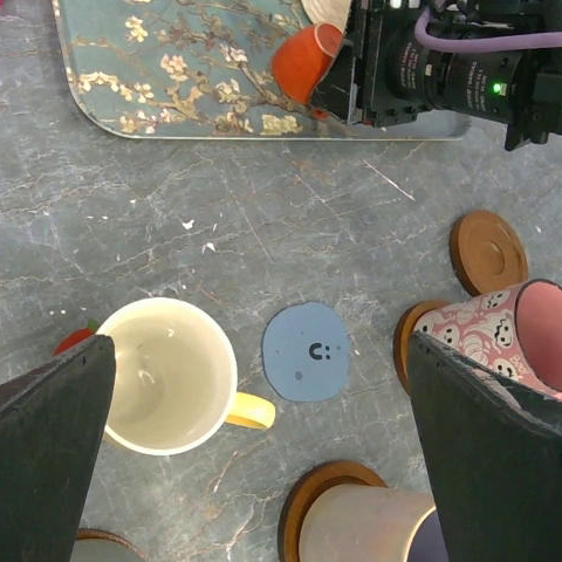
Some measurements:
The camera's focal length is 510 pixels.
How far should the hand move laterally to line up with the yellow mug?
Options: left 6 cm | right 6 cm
left 6 cm
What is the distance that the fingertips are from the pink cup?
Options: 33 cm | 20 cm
33 cm
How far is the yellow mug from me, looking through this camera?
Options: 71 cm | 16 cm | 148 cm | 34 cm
34 cm
